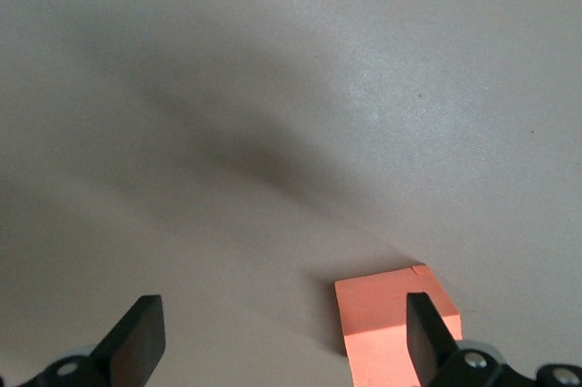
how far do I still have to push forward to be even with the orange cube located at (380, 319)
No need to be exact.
2 inches
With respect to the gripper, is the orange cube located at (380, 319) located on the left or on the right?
right
